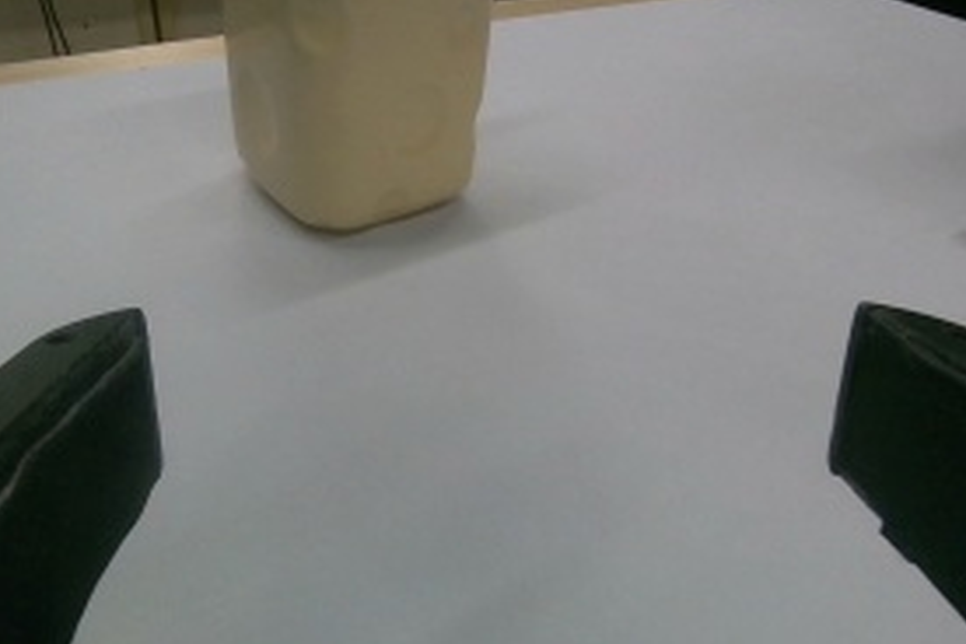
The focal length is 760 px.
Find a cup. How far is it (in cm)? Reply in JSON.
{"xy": [355, 1], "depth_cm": 23.7}
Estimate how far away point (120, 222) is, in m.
0.294
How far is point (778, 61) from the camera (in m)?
0.490
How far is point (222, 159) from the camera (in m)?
0.340
